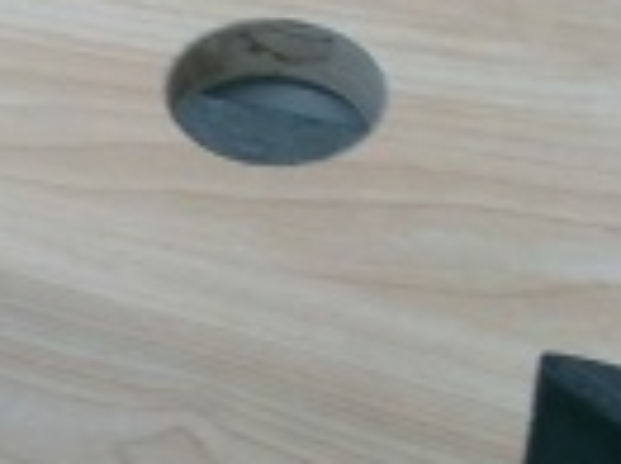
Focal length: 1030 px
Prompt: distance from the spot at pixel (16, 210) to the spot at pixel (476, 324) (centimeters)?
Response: 10

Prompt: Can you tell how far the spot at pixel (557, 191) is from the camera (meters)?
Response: 0.23

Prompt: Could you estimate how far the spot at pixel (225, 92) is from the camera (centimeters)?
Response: 25

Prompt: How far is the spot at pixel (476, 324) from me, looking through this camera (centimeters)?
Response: 21

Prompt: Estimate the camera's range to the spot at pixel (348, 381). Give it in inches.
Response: 8

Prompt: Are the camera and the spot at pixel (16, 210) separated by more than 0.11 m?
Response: Yep.

